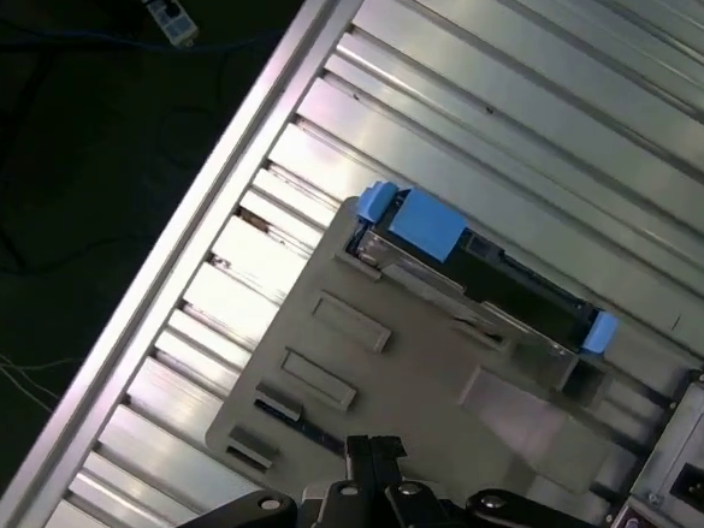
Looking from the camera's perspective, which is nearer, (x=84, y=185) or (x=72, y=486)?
(x=72, y=486)

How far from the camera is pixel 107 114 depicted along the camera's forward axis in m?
1.147

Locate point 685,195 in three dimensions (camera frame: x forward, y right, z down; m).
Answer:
(0.356, 0.246, -0.051)

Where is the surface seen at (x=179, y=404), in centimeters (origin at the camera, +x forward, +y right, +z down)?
(33.7, -12.4, 10.1)

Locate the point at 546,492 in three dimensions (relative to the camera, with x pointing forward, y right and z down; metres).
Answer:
(0.340, 0.140, 0.164)

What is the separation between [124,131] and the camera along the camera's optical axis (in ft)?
3.769

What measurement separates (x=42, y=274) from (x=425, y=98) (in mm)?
1128

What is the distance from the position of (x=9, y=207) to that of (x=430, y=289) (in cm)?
124.9

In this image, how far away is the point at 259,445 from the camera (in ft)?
1.051

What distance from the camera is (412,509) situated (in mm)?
102

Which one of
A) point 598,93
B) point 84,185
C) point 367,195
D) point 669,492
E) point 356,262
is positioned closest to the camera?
point 367,195

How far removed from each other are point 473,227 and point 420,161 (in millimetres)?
62

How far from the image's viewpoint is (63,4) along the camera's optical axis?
1.143 metres

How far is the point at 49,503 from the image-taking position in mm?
328

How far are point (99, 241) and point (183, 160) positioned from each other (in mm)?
283

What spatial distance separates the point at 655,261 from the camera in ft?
1.158

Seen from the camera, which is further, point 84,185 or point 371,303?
point 84,185

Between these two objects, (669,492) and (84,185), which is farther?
(84,185)

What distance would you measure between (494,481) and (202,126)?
1.065 m

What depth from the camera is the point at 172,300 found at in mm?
341

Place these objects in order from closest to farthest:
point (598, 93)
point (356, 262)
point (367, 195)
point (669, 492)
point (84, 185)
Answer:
point (367, 195) → point (356, 262) → point (669, 492) → point (598, 93) → point (84, 185)

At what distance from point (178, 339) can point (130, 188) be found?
93.6cm

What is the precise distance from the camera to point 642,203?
35.6 centimetres
